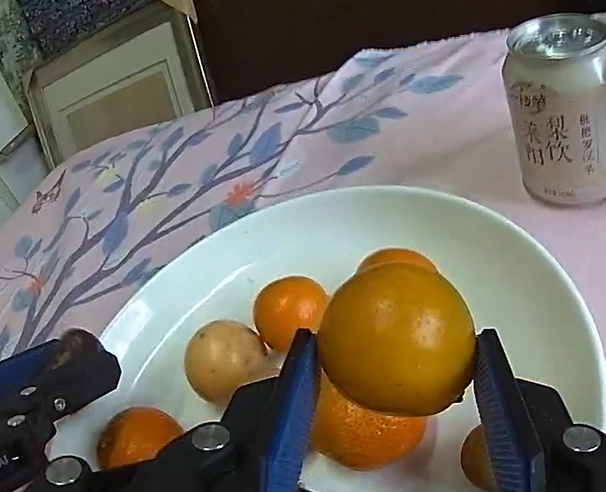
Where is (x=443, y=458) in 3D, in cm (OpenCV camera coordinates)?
(5.1, 8.2, 17.6)

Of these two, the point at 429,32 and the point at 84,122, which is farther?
the point at 84,122

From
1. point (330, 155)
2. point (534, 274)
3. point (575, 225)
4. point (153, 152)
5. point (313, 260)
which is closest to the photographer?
point (534, 274)

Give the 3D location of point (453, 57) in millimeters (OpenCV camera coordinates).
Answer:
(127, -165, 404)

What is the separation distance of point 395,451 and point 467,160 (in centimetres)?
20.2

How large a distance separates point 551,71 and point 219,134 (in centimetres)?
33.6

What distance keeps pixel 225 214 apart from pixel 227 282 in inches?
3.66

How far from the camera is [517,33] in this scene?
22.3 cm

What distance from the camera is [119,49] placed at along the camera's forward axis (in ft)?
3.720

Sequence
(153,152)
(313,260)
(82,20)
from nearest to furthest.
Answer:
(313,260) → (153,152) → (82,20)

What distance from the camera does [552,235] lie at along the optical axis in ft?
0.775

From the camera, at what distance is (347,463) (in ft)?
0.571

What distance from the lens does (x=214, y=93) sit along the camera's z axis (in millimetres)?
1140

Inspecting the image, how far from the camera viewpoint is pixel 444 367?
104 millimetres

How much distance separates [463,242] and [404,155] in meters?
0.125

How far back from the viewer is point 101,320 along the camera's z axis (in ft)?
1.124

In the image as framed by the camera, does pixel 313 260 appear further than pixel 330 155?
No

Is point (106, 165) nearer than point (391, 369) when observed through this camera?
No

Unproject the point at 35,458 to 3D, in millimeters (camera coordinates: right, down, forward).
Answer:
(-89, 68, 136)

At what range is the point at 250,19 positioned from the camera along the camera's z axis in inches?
40.56

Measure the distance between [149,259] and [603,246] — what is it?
0.308 metres

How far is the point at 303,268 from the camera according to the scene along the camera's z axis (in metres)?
0.280

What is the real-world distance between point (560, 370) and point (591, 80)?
0.432ft
